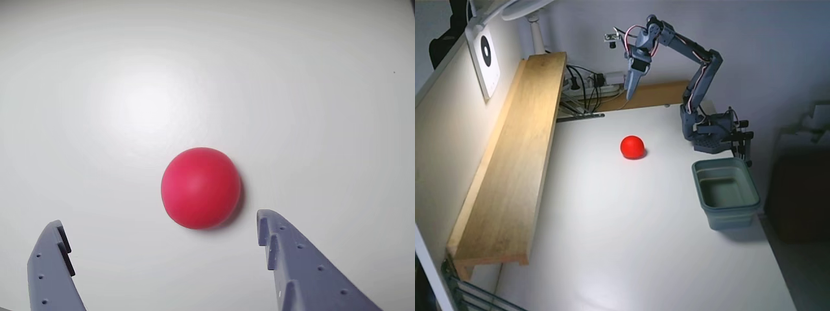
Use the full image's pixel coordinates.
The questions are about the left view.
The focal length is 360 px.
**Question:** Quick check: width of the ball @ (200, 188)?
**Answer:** 2.3 inches

